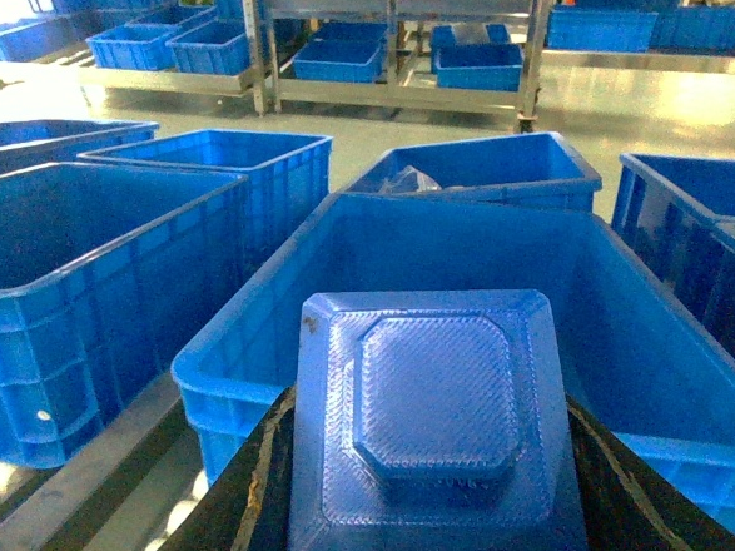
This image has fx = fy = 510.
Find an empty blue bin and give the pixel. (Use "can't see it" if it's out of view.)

[264, 294]

